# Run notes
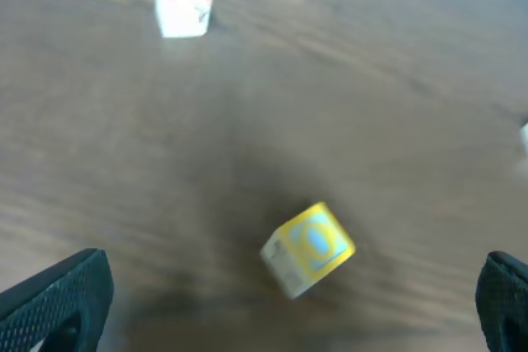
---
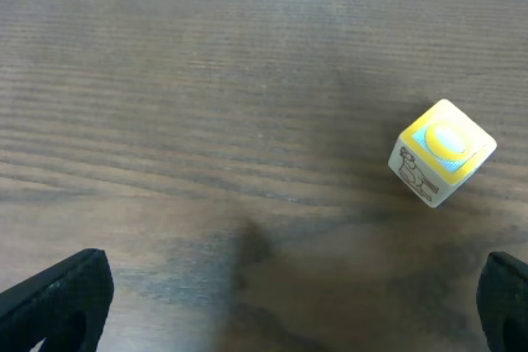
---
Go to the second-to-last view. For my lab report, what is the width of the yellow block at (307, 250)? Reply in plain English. The width of the yellow block at (307, 250) is 0.031 meters.
